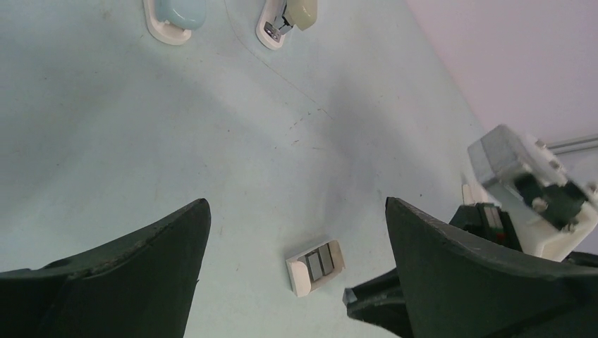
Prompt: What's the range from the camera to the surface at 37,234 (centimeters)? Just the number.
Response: 15.1

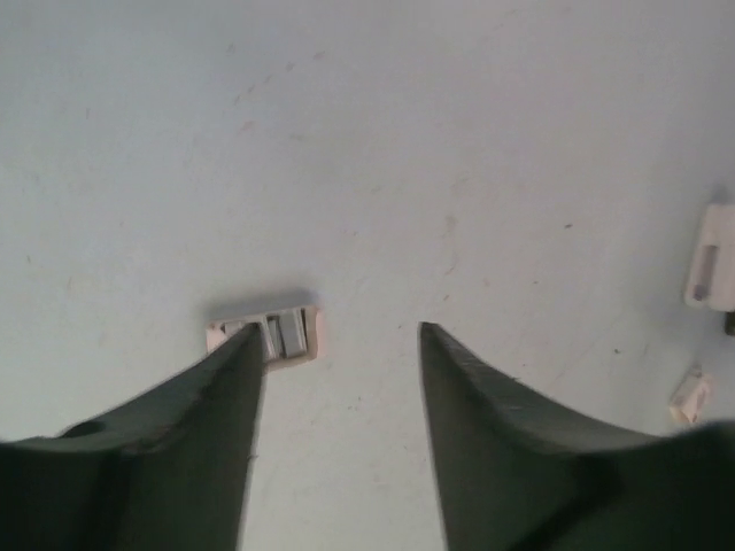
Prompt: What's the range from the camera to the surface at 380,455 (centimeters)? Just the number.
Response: 33.4

